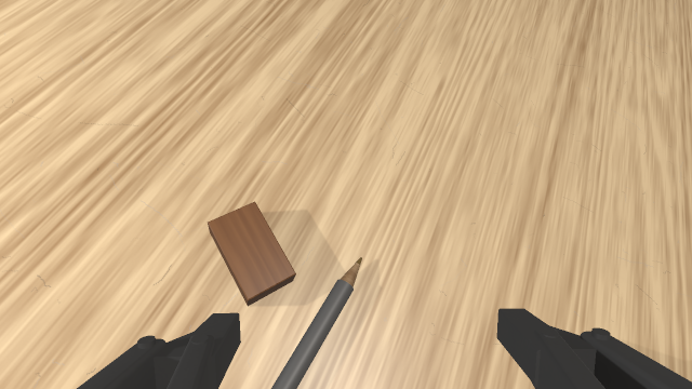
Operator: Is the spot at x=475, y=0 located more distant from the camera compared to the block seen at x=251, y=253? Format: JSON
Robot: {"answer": true}
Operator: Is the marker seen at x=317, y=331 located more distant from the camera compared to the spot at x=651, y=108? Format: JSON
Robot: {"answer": false}
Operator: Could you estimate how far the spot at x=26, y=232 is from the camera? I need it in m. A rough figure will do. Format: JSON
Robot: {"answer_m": 0.22}
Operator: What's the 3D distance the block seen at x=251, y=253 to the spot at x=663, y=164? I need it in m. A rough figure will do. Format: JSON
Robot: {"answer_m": 0.40}
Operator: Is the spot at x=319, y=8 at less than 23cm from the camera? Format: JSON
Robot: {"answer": false}
